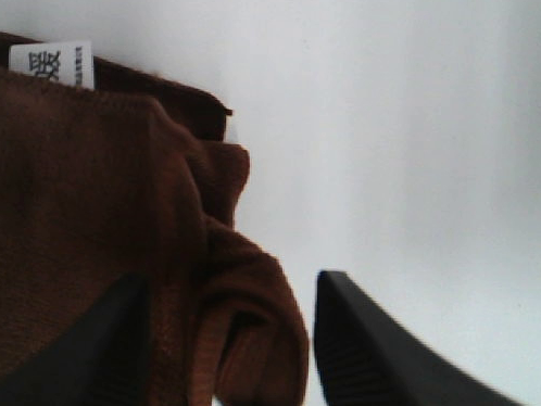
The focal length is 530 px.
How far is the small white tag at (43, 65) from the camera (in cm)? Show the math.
Physical span ≈ 2.8 cm
Edge pixels: (9, 65), (92, 65)
Apparent span = 92 - 9 = 83 px
Distance = focal length · physical span / apparent span = 530 · 2.8 / 83 = 17.9 cm
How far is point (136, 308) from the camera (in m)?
0.103
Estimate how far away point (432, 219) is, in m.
0.297
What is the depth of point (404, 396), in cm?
7.2
